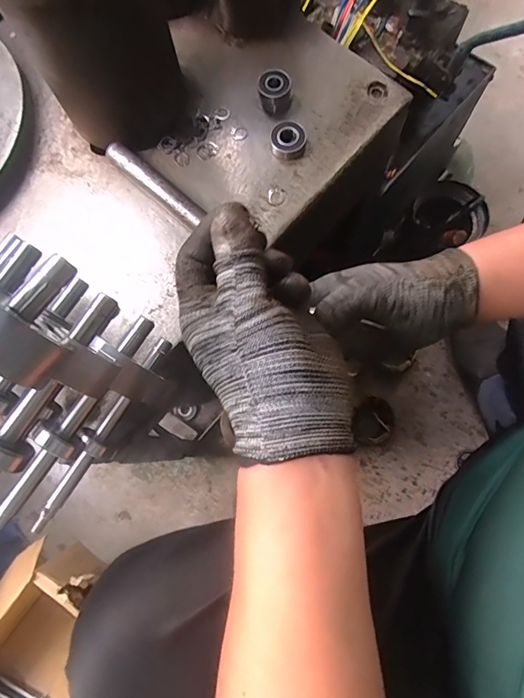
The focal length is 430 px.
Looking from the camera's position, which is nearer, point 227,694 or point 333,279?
point 227,694

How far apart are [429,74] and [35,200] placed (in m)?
0.485

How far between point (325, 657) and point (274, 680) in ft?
0.090

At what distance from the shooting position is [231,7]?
1.338 ft

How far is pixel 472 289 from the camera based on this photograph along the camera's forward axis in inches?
12.18

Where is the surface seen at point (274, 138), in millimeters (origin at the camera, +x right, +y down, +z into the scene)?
(11, -191, 390)

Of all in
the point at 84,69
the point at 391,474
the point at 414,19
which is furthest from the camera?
the point at 391,474

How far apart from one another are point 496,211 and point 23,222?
0.860 metres

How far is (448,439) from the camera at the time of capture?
0.757 meters

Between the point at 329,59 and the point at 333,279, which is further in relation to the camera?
the point at 329,59

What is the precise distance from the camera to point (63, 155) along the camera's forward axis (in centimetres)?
41.0

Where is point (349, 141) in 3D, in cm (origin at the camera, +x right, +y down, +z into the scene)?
(8.1, -19.4, 40.0)

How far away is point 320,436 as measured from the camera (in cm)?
22.2

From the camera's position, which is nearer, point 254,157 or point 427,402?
point 254,157

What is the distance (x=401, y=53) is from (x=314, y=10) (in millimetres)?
135

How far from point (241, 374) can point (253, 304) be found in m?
0.037

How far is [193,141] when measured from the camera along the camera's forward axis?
0.404m

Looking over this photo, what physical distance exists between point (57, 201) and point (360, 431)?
565 mm

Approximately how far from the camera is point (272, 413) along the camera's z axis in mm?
215

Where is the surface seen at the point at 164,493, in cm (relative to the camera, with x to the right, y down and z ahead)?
(-17.0, 25.3, 76.1)

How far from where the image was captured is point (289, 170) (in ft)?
1.302

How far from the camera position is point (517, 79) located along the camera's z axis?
918 mm

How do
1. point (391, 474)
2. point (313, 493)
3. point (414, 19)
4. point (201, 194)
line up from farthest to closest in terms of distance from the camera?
point (391, 474)
point (414, 19)
point (201, 194)
point (313, 493)
